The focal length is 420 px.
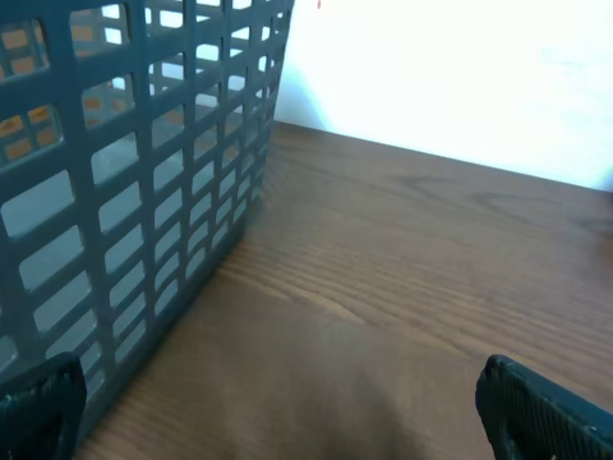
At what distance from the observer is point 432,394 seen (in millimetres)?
283

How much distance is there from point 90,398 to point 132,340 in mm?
36

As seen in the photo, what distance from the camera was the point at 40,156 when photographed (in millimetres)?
120

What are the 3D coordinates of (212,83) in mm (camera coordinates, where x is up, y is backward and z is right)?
(76, -213, -49)

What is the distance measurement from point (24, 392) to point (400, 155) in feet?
1.865

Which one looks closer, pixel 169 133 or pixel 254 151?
pixel 169 133

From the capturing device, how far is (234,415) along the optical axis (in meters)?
0.252

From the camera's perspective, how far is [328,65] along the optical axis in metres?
0.585

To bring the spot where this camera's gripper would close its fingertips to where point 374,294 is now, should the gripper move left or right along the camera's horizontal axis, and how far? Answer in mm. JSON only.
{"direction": "right", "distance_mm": 65}

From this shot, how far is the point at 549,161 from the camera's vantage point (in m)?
0.566

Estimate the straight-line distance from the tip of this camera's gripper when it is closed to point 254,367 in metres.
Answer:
0.198

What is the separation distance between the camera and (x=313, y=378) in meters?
0.281

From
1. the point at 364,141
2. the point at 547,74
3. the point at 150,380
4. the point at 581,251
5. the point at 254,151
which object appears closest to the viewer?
the point at 150,380

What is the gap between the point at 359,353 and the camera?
304 mm

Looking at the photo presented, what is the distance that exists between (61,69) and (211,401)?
0.210 m

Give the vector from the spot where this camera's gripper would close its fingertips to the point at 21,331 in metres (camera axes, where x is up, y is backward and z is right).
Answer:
(-0.001, -0.039, -0.090)

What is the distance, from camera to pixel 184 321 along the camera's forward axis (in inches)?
12.05

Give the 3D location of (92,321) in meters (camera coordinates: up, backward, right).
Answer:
(-0.043, -0.188, -0.101)

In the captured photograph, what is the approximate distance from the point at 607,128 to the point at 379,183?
28.2 centimetres

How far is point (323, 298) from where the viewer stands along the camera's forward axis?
34.5 cm

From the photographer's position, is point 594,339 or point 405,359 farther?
point 594,339

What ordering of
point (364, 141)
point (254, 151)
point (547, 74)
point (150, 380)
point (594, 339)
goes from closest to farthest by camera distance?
point (150, 380)
point (254, 151)
point (594, 339)
point (547, 74)
point (364, 141)

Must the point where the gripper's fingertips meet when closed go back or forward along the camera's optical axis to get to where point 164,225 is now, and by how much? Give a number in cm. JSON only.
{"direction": "forward", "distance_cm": 11.9}

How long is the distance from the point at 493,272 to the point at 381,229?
0.370ft

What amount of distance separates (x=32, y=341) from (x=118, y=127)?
8.4cm

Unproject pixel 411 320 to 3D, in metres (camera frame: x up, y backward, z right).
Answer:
(-0.072, -0.337, 0.083)

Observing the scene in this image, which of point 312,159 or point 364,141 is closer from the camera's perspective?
point 312,159
